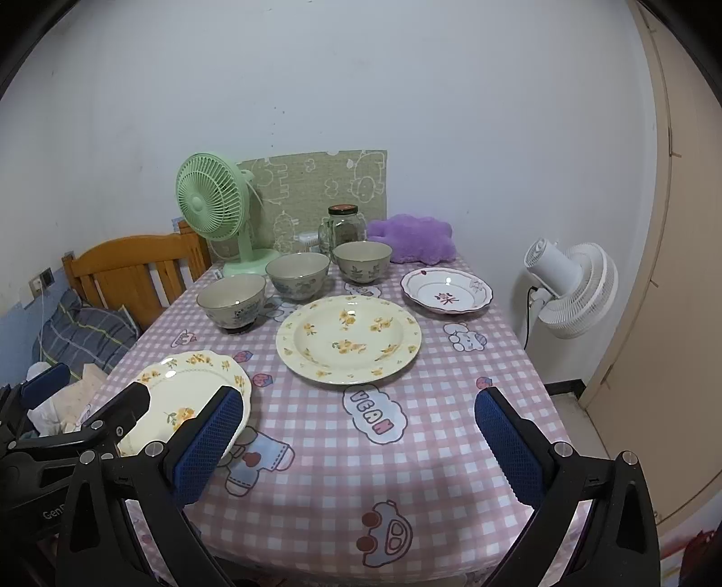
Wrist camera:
I want to know how far the spot at pixel <122, 251> is from the spot at pixel <426, 366>. Report lengths in meters. Return JSON.
Answer: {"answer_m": 1.083}
At what distance from the camera does the spot at pixel <473, 140> appear (meters)? Return JSON.
Answer: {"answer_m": 0.589}
How far back is the spot at pixel <580, 234> relative to the spot at pixel <156, 344>, as seen by the camera (meters)? Return JSON.
Answer: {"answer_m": 0.268}
Is the spot at pixel <426, 366> nearer to the camera than the spot at pixel <380, 407>, or the other way round? Return JSON.
Answer: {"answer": "spot at pixel <380, 407>"}
Give me the range from the camera to the spot at pixel <205, 298>. Report lengths in meters. Return JSON.
Answer: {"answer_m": 0.431}
Guess how far the spot at pixel <122, 251> is from the lens. Report lengths in meters. Return JSON.
Answer: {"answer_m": 0.740}
